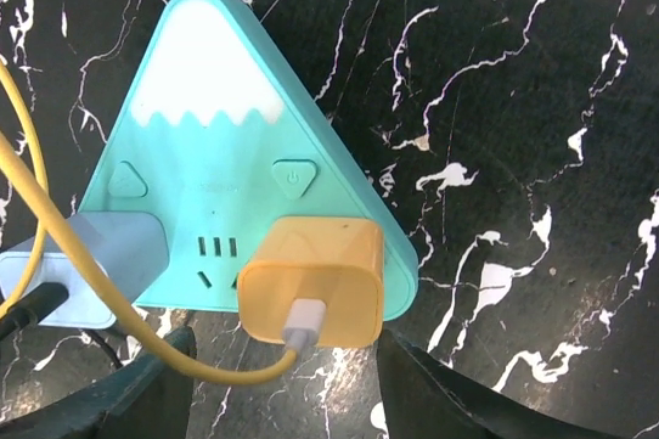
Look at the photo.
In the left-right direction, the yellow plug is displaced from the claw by 11 mm to the right.
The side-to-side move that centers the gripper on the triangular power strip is 22 mm to the left.
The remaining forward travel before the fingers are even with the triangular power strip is 62 mm.
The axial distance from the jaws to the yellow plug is 10 mm.
